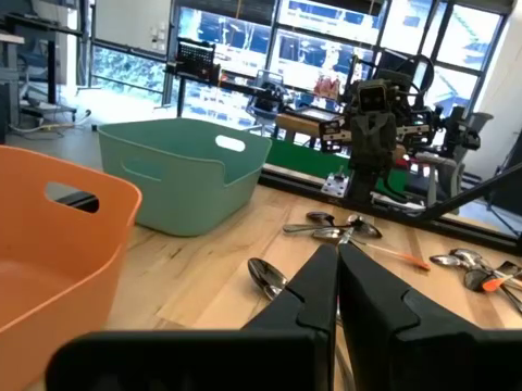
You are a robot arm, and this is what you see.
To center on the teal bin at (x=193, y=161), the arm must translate left.
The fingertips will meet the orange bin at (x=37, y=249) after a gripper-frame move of 26.9 cm left, 10.6 cm down and 20.4 cm forward.
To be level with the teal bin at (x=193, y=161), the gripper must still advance 32.3 cm.
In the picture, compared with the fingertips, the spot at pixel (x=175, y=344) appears lower.
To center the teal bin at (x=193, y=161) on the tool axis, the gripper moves 14.7 cm left and 4.8 cm down.
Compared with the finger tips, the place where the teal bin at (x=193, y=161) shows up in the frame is higher.
